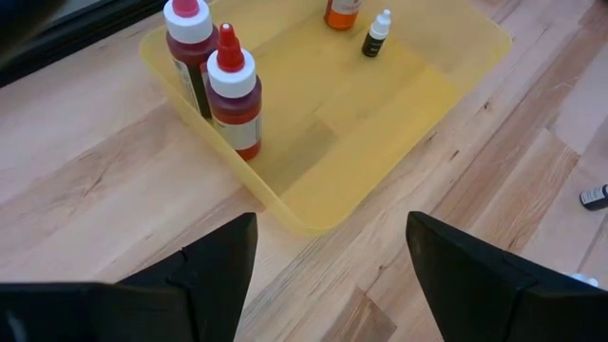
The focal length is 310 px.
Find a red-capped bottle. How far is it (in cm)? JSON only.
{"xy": [235, 85], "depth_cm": 16.8}
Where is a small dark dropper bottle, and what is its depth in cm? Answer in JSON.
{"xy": [378, 29], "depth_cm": 29.5}
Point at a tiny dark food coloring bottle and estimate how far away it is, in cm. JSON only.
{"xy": [592, 196], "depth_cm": 28.2}
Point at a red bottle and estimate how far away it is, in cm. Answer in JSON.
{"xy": [193, 34], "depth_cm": 18.6}
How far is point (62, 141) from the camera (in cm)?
24.2
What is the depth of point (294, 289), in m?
0.223
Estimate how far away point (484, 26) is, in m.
0.290
